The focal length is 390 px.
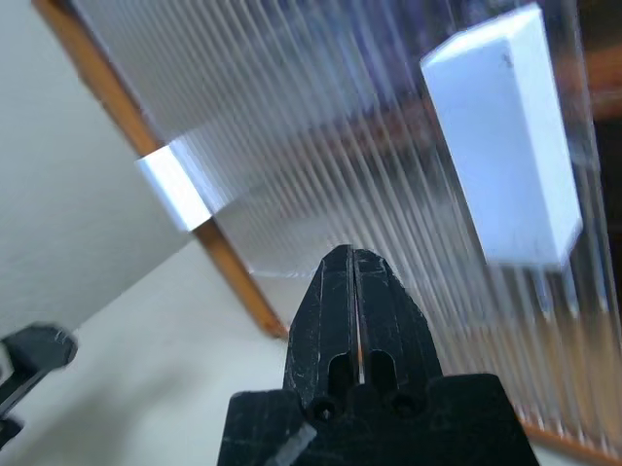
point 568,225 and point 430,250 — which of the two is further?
point 430,250

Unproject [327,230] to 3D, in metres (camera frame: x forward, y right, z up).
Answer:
(0.188, 0.008, 0.001)

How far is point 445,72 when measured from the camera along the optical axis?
9.4cm

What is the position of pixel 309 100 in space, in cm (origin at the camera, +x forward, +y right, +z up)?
(15.1, -0.1, 5.2)

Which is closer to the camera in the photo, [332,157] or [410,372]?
[410,372]

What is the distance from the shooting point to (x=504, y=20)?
92mm

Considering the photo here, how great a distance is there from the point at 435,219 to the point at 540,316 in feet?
0.18

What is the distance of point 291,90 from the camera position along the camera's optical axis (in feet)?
0.50

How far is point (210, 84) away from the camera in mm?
183

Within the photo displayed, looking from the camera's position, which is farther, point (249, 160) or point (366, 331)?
point (249, 160)

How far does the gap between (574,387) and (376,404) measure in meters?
0.14

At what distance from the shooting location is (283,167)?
18.4 cm

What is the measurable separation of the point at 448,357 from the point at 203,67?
0.574ft

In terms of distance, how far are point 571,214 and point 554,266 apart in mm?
17

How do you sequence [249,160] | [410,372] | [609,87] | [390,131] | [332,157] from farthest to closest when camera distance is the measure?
[249,160]
[332,157]
[390,131]
[609,87]
[410,372]

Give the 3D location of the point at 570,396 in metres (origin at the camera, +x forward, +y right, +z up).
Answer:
(0.157, 0.107, -0.067)

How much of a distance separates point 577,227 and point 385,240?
0.07m

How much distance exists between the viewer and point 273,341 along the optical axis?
323mm

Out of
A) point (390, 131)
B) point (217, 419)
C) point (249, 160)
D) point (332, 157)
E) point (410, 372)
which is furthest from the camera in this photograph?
point (217, 419)

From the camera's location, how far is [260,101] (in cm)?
16.9

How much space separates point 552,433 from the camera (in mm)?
163

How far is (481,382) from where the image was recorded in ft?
0.21
